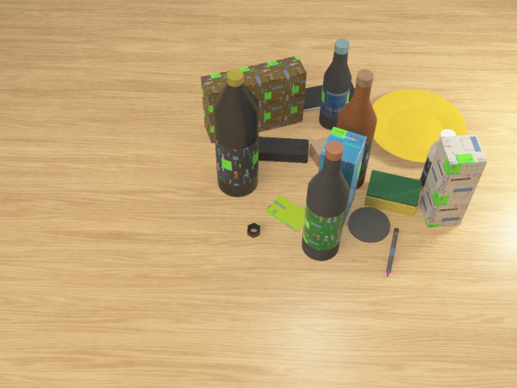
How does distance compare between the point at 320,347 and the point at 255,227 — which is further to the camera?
the point at 255,227

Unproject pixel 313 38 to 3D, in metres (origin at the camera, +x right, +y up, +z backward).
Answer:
(0.141, 0.401, -1.760)

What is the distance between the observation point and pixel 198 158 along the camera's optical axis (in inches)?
59.70

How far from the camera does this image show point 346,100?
1.511 meters

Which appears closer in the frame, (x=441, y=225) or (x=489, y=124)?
(x=441, y=225)

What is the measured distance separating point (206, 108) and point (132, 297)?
1.450ft

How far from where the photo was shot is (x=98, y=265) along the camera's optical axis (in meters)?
1.349

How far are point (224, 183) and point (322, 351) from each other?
0.404m

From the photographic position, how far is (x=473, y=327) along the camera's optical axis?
1274mm

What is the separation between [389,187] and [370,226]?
3.61 inches

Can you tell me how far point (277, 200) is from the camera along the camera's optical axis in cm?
144.6

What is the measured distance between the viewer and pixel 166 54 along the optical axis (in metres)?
1.719

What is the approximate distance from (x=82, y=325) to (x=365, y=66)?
92.1 centimetres

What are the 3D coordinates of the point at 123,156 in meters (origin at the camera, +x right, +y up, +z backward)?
(-0.299, 0.083, -1.517)

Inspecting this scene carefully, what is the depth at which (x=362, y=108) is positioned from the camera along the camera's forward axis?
129.0 centimetres

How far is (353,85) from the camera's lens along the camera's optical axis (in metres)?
1.646

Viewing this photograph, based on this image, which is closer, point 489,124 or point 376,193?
point 376,193

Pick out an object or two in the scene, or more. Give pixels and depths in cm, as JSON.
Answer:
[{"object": "card", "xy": [287, 212], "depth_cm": 142.7}, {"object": "coaster", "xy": [368, 225], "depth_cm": 140.7}]
